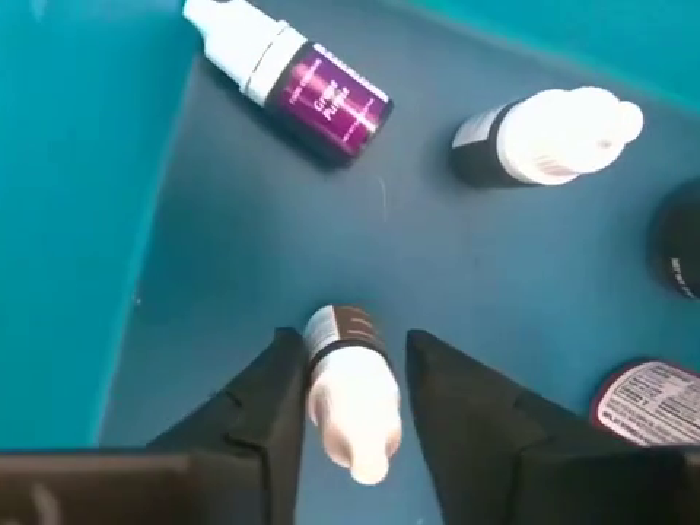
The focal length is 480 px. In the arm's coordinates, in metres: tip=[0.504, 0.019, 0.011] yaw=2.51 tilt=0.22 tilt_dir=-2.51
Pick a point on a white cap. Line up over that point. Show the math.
White cap: at (353, 400)
Where the gripper would land: (357, 346)
Gap right in the picture ≈ -0.006 m
Gap up in the picture ≈ 0.001 m
Picture right, in the arm's axes = (cos(yaw), sin(yaw)) = (cos(2.51), sin(2.51)) = (-0.807, 0.590)
Picture up, in the arm's axes = (-sin(yaw), cos(yaw)) = (-0.590, -0.807)
Move = gap right × picture right + gap up × picture up = -0.006 × (-0.807, 0.590) + 0.001 × (-0.590, -0.807) = (0.004, -0.004) m
Goal = tip + move = (0.504, 0.019) + (0.004, -0.004) = (0.508, 0.015) m
Length of the move = √(0.004² + (-0.004)²) = 0.006 m
Lined up before the move (within 0.02 m)? 0.006 < 0.02, so yes
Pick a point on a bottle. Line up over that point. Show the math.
Bottle: at (324, 101)
Where the gripper would land: (357, 346)
Gap right in the picture ≈ -0.009 m
Gap up in the picture ≈ 0.054 m
Picture right, in the arm's axes = (cos(yaw), sin(yaw)) = (cos(2.51), sin(2.51)) = (-0.807, 0.590)
Picture up, in the arm's axes = (-sin(yaw), cos(yaw)) = (-0.590, -0.807)
Move = gap right × picture right + gap up × picture up = -0.009 × (-0.807, 0.590) + 0.054 × (-0.590, -0.807) = (-0.025, -0.049) m
Goal = tip + move = (0.504, 0.019) + (-0.025, -0.049) = (0.479, -0.030) m
Length of the move = √((-0.025)² + (-0.049)²) = 0.055 m
Lined up before the move (within 0.02 m)? 0.055 ≥ 0.02, so no
